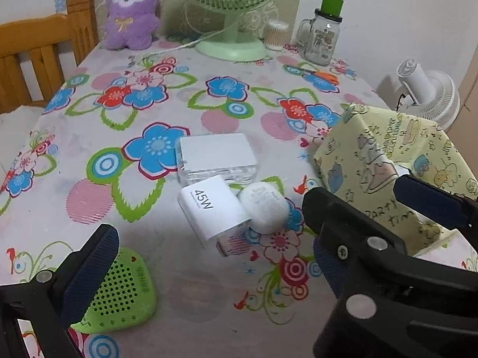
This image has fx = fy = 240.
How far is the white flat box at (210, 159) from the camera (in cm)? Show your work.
Physical size ≈ 8.3 cm
Edge pixels: (177, 161), (256, 157)
Size in the image = √((256 - 177)² + (161 - 157)²) = 79 px
Depth = focal length · physical size / size in the image = 240 · 8.3 / 79 = 25.2 cm
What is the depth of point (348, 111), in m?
0.215
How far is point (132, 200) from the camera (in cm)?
23.3
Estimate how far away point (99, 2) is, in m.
0.483
